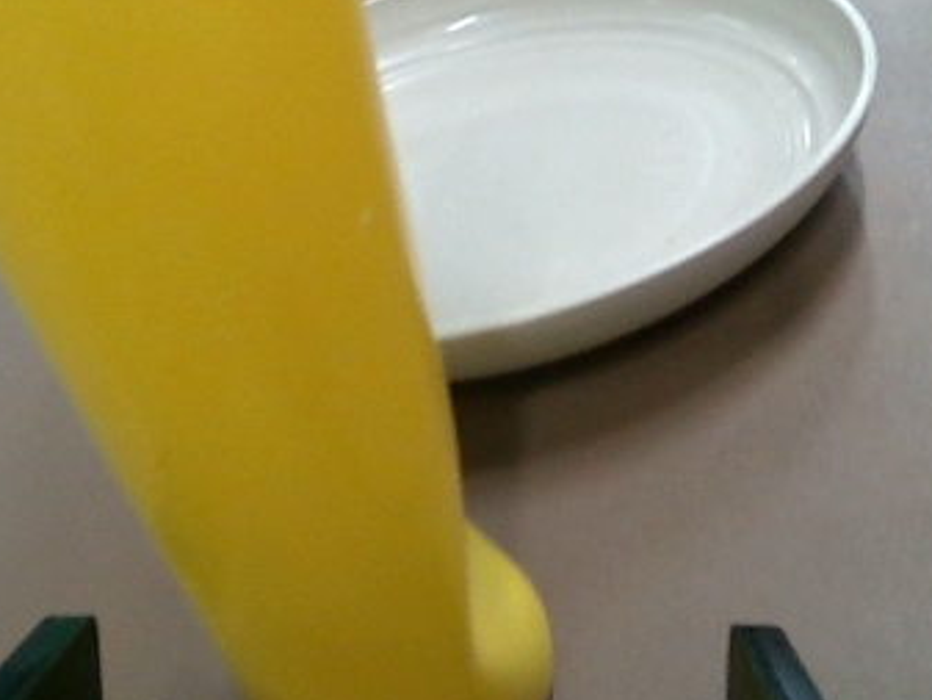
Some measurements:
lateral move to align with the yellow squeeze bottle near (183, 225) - 0.016 metres to the left
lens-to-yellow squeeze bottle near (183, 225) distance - 0.091 metres
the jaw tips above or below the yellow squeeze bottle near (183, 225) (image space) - below
